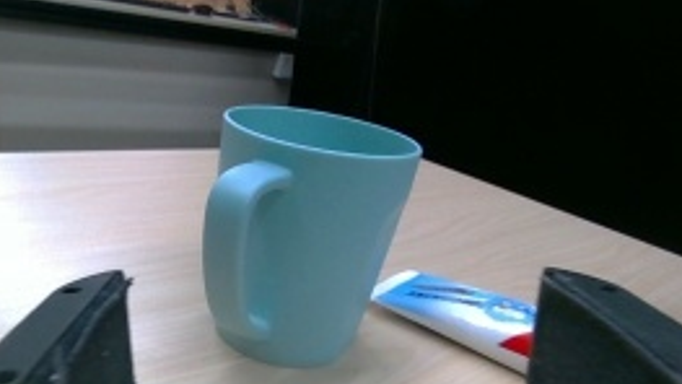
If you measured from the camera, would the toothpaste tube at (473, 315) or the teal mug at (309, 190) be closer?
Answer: For the toothpaste tube at (473, 315) versus the teal mug at (309, 190), closer to the camera is the teal mug.
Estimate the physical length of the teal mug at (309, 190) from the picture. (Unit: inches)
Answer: The real-world length of the teal mug at (309, 190) comes to approximately 4.9in.
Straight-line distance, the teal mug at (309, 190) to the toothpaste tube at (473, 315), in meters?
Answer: The direct distance between the teal mug at (309, 190) and the toothpaste tube at (473, 315) works out to 0.130m.
